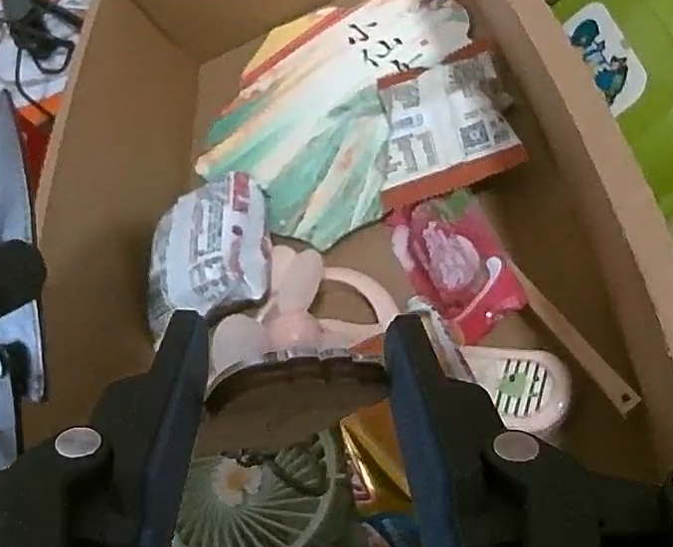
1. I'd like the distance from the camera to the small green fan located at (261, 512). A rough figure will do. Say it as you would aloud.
Twenty-two centimetres
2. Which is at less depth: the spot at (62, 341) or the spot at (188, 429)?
The spot at (188, 429)
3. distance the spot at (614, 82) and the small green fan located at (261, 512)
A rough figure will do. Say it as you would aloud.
Thirty-four centimetres
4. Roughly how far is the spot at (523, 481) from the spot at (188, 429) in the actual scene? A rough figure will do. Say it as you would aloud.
Six centimetres
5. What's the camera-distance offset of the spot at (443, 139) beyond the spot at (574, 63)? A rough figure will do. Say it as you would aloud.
Eleven centimetres
